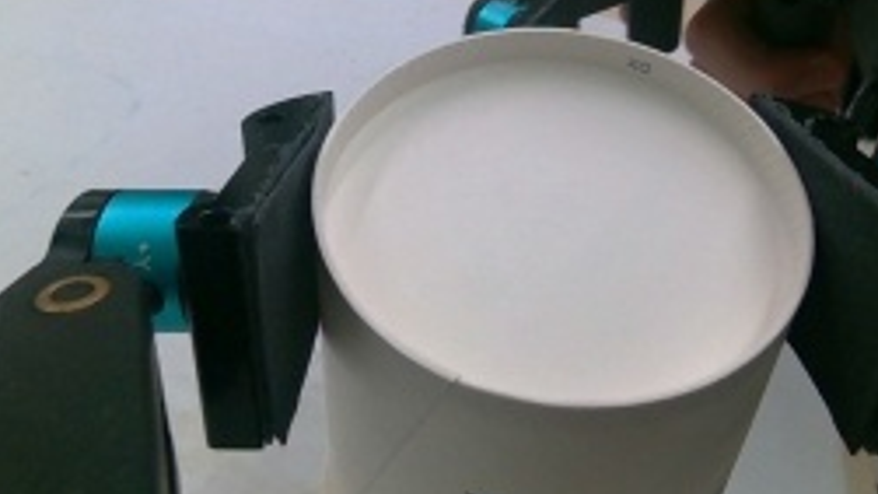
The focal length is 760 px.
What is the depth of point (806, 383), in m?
0.258
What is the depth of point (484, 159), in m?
0.096
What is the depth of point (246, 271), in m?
0.074
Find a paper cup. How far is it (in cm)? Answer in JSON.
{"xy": [561, 215], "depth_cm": 9.0}
